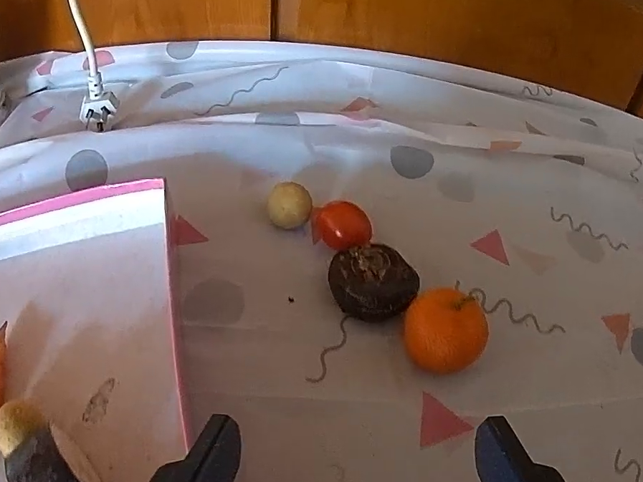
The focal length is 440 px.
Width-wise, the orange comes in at 0.038 m.
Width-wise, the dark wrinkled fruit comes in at 0.041 m.
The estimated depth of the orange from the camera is 0.185 m.
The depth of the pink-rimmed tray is 0.203 m.
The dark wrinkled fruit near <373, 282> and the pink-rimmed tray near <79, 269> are 0.157 m apart.
